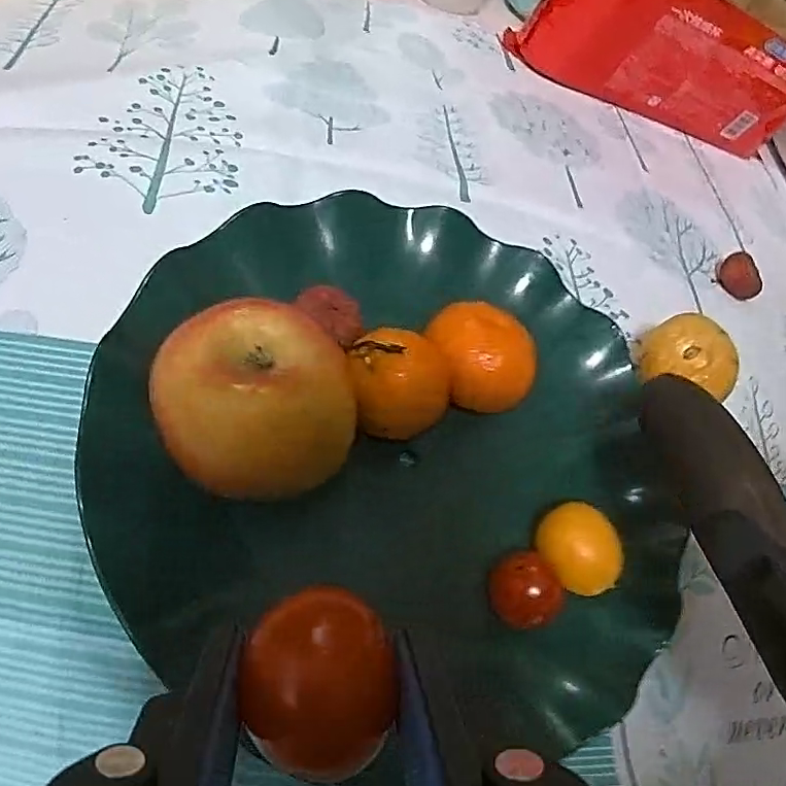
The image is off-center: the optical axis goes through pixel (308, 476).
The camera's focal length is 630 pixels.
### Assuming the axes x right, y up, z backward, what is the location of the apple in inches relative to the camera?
(-0.6, 1.0, -6.8)

